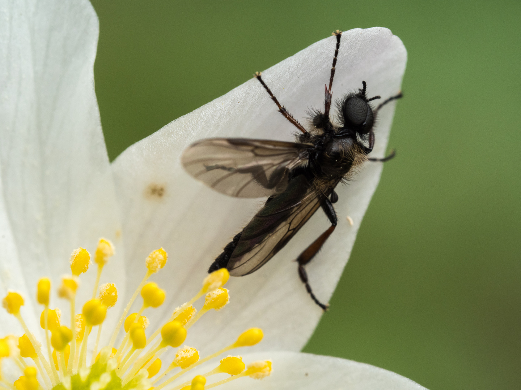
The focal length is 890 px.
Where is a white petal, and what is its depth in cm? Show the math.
Pixel: (222, 215)
Edge pixels: (154, 319), (362, 30)
Apparent size = √((362 − 154)² + (319 − 30)²) = 356 px
Real size ≈ 1.2 cm
Depth = focal length × real size ÷ apparent size = 890 × 1.2 ÷ 356 = 3.0 cm
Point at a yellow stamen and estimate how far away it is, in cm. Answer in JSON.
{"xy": [151, 269], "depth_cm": 2.8}
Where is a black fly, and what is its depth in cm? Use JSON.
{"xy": [287, 176], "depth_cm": 3.0}
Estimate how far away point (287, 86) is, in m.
0.029
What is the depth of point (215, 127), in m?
0.028
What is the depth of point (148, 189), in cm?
2.9
